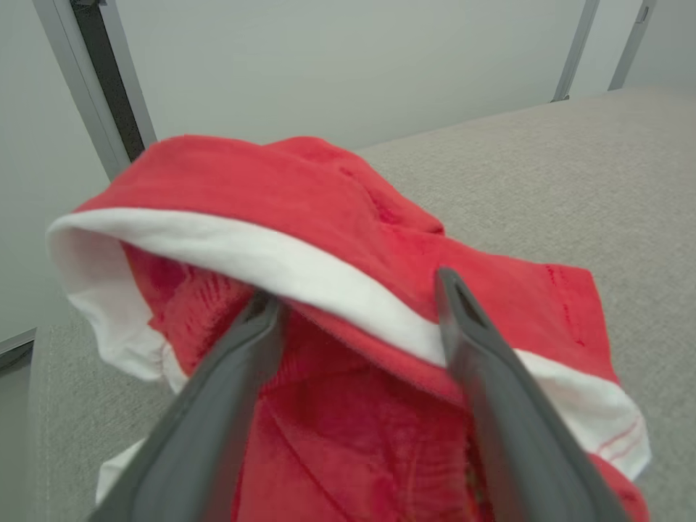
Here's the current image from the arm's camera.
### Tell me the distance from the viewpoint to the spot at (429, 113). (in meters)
0.770 m, roughly.

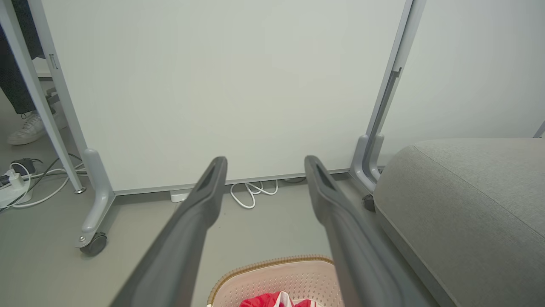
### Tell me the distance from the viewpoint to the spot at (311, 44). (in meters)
0.622 m, roughly.

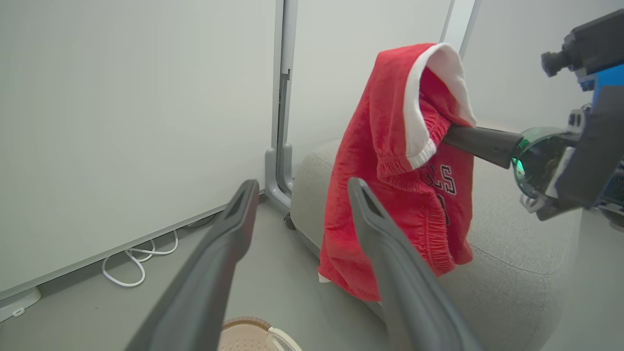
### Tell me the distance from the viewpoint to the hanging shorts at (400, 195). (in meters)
0.203 m, roughly.

